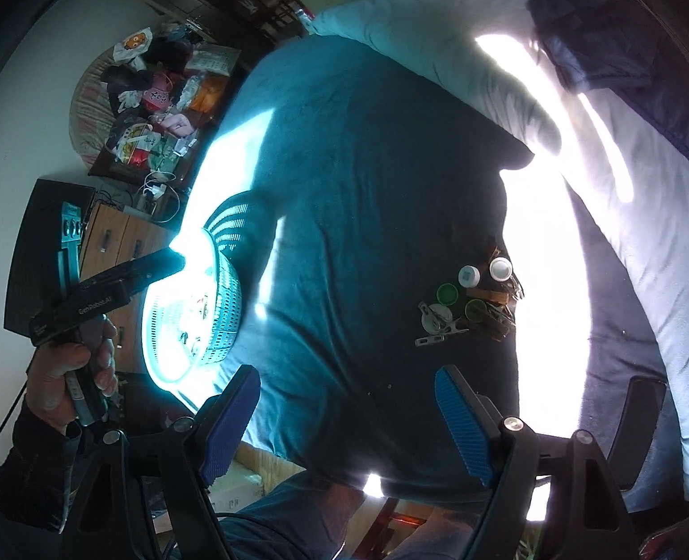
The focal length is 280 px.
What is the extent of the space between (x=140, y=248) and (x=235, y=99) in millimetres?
858

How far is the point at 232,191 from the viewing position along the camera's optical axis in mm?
690

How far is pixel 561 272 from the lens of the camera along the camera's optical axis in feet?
0.91

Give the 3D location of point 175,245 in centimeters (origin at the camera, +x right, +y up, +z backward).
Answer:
(-41.1, 9.0, -57.6)

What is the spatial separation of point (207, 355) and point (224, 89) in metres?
1.75

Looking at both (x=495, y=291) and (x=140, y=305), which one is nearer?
(x=495, y=291)

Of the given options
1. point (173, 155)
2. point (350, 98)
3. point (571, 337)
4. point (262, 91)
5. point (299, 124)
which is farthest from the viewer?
point (173, 155)

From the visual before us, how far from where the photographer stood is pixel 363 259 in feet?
1.40

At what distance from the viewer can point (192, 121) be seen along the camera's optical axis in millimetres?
1302

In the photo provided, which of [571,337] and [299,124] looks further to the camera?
[299,124]

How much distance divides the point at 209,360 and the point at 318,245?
28.8cm

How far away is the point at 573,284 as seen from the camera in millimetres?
265

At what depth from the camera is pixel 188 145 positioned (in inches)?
50.35

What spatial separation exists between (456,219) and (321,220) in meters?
0.24

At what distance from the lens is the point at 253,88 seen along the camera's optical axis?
2.819 ft

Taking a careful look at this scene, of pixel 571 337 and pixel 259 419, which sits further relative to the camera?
pixel 259 419

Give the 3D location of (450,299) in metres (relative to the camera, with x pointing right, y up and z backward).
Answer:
(0.141, -0.025, -0.345)

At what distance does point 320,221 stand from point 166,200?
1270 millimetres

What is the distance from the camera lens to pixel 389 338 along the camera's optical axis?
1.232 ft

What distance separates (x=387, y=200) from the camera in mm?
429

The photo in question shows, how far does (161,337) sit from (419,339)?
604 mm

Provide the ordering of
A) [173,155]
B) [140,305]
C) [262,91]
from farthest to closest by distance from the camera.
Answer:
[173,155] > [140,305] > [262,91]

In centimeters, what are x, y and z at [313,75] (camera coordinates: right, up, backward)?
(-9.4, 61.9, -65.7)
